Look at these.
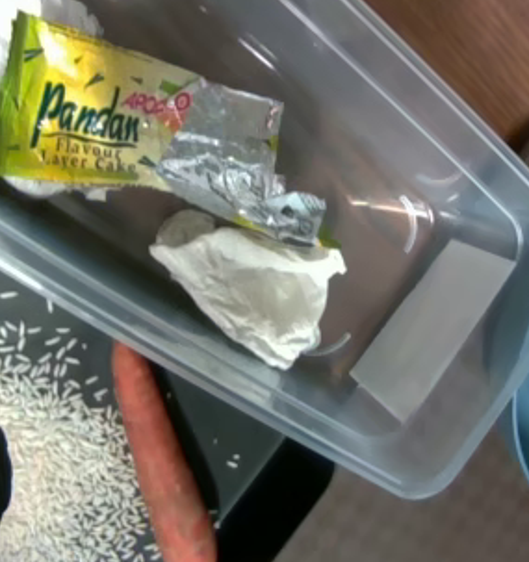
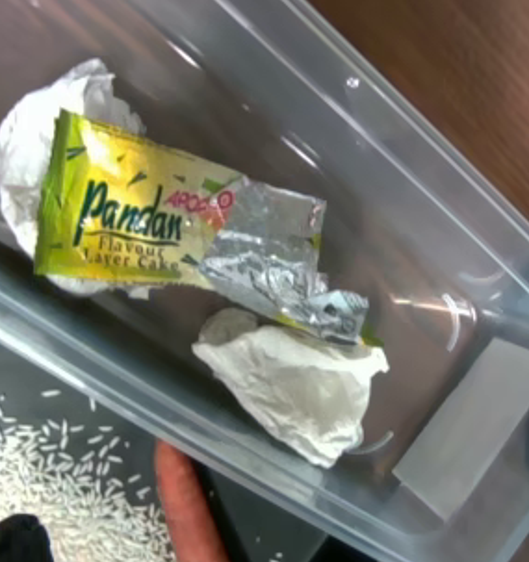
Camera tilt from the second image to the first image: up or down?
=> Down
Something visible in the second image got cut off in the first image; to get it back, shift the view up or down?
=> Up
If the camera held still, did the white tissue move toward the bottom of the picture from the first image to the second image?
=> Yes
